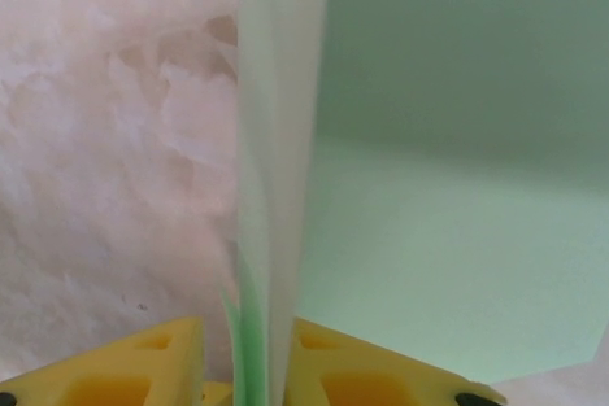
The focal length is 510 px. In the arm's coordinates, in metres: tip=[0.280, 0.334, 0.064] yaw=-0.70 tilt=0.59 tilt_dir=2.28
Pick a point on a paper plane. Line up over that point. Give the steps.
Paper plane: pixel (281, 156)
Where the gripper would land: (345, 224)
Gap right in the picture ≈ -0.019 m
Gap up in the picture ≈ 0.015 m
Picture right, in the arm's axes = (cos(yaw), sin(yaw)) = (cos(-0.70), sin(-0.70)) = (0.765, -0.644)
Picture up, in the arm's axes = (-sin(yaw), cos(yaw)) = (0.644, 0.765)
Move = gap right · picture right + gap up · picture up = -0.019 · (0.765, -0.644) + 0.015 · (0.644, 0.765) = (-0.005, 0.024) m
New position = tip + move = (0.280, 0.334) + (-0.005, 0.024) = (0.275, 0.358) m
Length of the move = √((-0.005)² + 0.024²) = 0.025 m
Lined up already (within 0.02 m)? 0.025 ≥ 0.02, so no
